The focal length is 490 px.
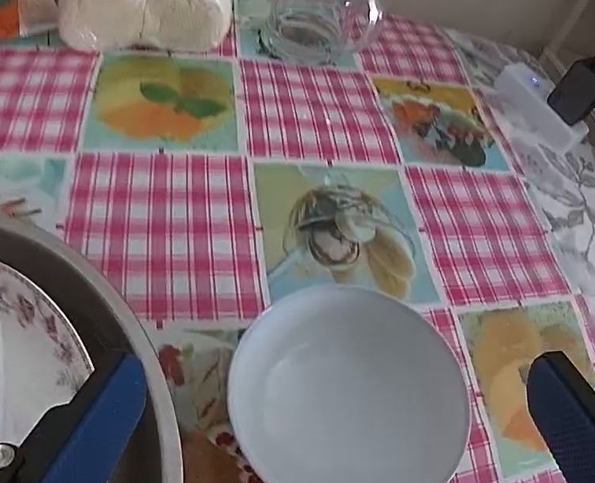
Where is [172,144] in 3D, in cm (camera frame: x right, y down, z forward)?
(-9.0, -6.9, 33.4)

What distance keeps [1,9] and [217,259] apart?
29.9 centimetres

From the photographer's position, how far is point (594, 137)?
50.6 cm

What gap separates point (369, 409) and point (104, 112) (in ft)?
0.900

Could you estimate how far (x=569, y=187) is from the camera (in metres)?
0.431

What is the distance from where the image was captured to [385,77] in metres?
0.451

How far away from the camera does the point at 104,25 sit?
1.134ft

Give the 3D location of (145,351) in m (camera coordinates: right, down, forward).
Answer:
(-0.064, 0.046, 0.194)

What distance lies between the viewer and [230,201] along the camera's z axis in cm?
31.9

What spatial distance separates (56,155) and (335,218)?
0.663 feet

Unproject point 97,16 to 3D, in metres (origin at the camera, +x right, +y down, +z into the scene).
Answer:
(-0.165, -0.178, 0.337)

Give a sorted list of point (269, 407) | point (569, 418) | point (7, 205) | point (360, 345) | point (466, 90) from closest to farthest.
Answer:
point (569, 418), point (269, 407), point (360, 345), point (7, 205), point (466, 90)

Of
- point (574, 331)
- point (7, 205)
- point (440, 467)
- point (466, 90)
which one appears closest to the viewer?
point (440, 467)

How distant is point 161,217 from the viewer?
29.9cm

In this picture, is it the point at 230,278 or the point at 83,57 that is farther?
the point at 83,57

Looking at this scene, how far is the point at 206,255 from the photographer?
292mm

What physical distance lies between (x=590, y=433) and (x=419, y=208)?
0.958 feet

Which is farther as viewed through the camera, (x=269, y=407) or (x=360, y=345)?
(x=360, y=345)

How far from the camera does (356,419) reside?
23.2 cm

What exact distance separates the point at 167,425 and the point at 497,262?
0.889 ft

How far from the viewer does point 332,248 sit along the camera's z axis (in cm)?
31.7

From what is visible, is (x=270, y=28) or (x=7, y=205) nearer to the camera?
(x=7, y=205)

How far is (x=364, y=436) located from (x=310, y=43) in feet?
1.110
